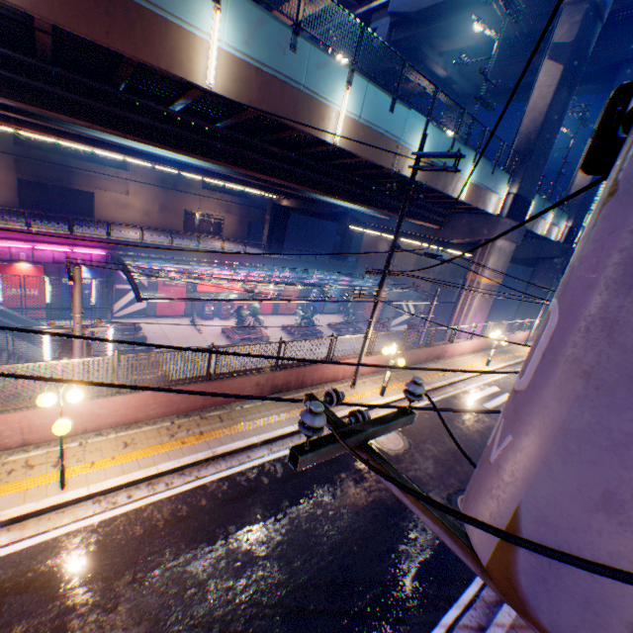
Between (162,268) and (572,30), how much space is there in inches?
1333

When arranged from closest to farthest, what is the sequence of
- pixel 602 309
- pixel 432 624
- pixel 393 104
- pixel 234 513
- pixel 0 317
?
1. pixel 602 309
2. pixel 432 624
3. pixel 234 513
4. pixel 393 104
5. pixel 0 317

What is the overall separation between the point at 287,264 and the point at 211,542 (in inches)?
1313

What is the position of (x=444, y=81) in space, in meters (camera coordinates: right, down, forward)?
(14.05, -25.77, 34.72)

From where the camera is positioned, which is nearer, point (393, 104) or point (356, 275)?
point (393, 104)

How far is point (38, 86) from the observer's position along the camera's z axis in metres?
9.18

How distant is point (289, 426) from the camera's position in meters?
10.4

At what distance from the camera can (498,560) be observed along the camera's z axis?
41.0 inches

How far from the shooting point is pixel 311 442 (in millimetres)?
1746

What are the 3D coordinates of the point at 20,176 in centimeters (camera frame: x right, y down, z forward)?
(-3404, -1608, 3638)

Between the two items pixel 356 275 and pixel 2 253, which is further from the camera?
pixel 356 275

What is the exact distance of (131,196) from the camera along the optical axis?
43406 mm

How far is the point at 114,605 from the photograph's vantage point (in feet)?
17.4

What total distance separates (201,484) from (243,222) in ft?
170

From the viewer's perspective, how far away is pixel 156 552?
20.4 ft

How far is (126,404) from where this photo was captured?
28.2ft

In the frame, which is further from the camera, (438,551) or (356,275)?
(356,275)

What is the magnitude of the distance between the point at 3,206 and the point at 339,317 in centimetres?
4212

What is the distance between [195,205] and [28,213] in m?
27.5

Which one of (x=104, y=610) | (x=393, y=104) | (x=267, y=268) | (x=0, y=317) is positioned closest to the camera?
(x=104, y=610)

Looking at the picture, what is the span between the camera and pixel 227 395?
9.34ft

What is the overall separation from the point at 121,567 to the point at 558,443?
7.81m

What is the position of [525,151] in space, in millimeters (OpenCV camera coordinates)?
(13642, -10740, 20641)
